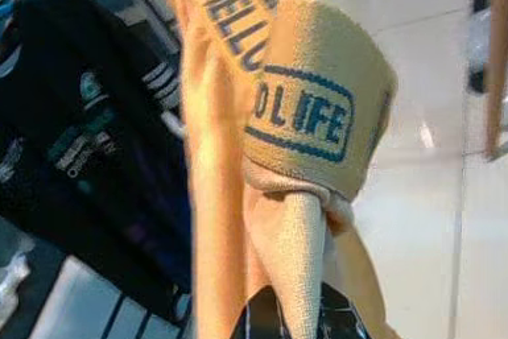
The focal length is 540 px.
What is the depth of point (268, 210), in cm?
10.5
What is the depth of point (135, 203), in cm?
96.1
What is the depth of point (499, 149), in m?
1.20
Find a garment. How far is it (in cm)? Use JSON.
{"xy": [63, 140], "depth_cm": 86.6}
